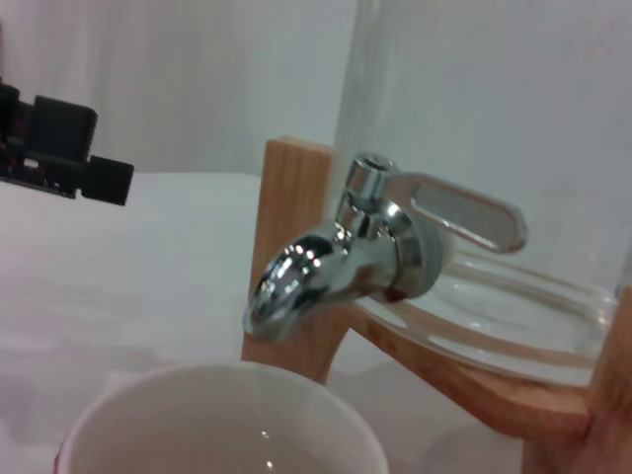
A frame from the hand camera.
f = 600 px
What's the range from the camera to the faucet at 336,261? I need it in cm.
17.4 cm.
How far does pixel 556,329 lie from the point of view of this shot? I need it in cm.
21.0 cm.
What's the length of the vector from pixel 10,357 to the faucet at 336,261? I need it in cm.
23.6 cm.
distance from camera to pixel 88,206? I need it in cm.
53.9 cm.
